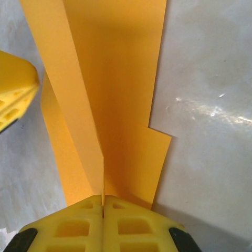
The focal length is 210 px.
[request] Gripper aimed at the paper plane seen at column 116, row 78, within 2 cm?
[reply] no
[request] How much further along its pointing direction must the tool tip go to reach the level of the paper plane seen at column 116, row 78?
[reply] ~3.0 cm
